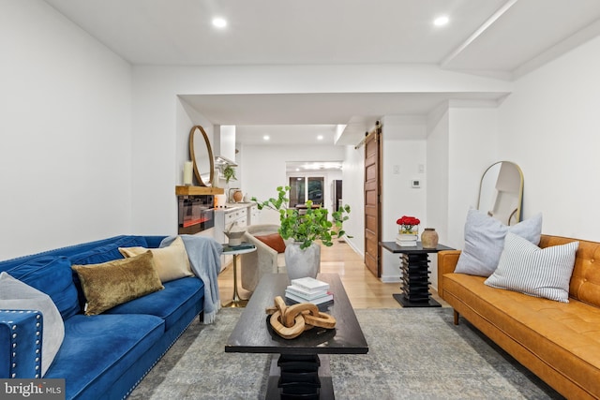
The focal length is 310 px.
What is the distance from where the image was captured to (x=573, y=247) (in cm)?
210

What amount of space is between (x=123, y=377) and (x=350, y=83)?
10.2 ft

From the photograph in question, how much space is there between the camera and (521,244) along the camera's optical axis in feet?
7.50

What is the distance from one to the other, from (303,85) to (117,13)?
5.62 feet

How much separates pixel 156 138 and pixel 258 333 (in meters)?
2.61

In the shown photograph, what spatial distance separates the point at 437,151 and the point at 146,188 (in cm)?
343

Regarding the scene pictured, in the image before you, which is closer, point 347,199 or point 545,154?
point 545,154

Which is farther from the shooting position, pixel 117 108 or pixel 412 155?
pixel 412 155

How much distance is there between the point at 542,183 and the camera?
2.83 m

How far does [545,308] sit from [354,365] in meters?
1.26

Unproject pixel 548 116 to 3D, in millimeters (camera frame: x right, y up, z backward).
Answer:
(2226, 746, -2762)

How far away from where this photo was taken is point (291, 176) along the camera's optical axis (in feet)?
39.4

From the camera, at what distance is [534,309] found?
6.30 feet

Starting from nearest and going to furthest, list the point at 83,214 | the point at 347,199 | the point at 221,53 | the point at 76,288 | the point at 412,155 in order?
the point at 76,288
the point at 83,214
the point at 221,53
the point at 412,155
the point at 347,199

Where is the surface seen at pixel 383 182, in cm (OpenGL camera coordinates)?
(114, 24, -419)

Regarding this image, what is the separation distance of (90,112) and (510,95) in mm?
4152

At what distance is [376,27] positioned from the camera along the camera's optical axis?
2.57 meters

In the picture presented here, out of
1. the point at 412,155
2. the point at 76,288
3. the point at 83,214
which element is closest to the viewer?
the point at 76,288

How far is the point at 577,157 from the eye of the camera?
8.12 feet

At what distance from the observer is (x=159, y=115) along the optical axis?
131 inches

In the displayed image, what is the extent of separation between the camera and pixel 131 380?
1633mm

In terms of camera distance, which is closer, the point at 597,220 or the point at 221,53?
the point at 597,220

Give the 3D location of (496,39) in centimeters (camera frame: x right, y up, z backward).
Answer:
(167, 136, -262)
